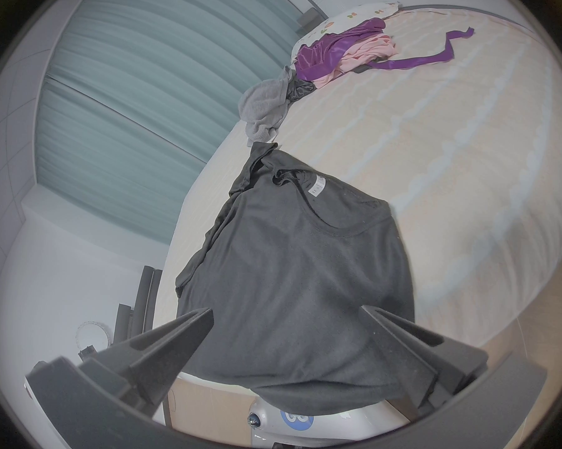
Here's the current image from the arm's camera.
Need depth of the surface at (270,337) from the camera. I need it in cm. 16.0 cm.
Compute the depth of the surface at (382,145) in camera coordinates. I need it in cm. 16.6 cm.
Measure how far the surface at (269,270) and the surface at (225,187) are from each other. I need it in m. 0.413 m.
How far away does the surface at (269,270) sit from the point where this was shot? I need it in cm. 21.0 cm.
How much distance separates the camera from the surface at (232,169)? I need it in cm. 56.3 cm.
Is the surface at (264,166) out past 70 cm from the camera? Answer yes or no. No.
